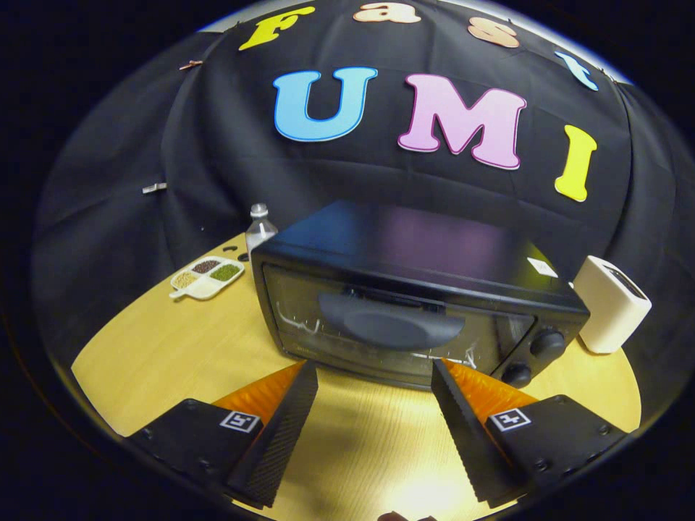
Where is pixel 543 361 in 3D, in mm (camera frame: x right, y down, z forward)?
(181, 108, 145)

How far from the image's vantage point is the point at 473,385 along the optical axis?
9.2 cm

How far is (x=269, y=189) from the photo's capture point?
682 mm

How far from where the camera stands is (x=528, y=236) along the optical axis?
1.899 feet

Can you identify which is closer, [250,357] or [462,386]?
[462,386]

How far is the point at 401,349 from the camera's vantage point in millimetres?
166

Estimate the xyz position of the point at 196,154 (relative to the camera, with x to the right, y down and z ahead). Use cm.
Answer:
(-54.0, -42.5, 62.1)

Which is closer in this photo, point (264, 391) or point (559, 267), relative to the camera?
point (264, 391)

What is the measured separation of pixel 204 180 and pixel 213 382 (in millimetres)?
728

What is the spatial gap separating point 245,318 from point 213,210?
556mm

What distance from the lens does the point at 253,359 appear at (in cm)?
28.5

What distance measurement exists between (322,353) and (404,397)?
0.383 ft

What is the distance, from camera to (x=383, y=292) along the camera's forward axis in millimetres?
177

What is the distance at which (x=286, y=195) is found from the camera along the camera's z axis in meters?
0.688

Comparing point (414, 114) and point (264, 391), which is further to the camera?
point (414, 114)

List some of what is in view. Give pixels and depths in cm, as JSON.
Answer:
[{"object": "toaster oven", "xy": [410, 289], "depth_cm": 16.8}, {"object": "small white sticker", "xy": [542, 268], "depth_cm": 19.0}]

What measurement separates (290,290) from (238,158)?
0.653 m

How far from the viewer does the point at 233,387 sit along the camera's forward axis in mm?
239
